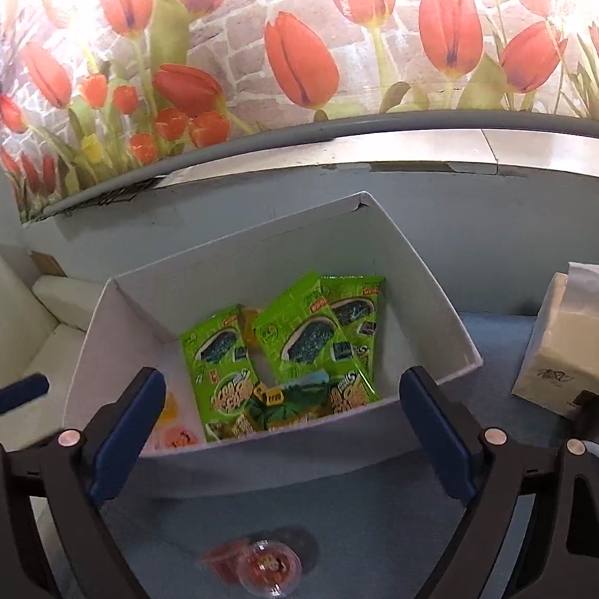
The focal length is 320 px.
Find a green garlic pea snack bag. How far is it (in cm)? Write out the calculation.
Location: (300, 337)
Opposite edges: (272, 371), (345, 335)
Size in the image = sqrt((345 - 272)^2 + (371 - 335)^2) = 81 px
Physical size: about 7.0 cm
Depth = focal length * physical size / size in the image = 320 * 7.0 / 81 = 27.7 cm
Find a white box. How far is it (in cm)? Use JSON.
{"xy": [145, 307], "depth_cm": 35.8}
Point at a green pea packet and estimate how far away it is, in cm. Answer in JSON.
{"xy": [220, 368], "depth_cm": 31.1}
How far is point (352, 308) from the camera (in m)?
0.299
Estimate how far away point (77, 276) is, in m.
0.894
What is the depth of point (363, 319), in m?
0.287
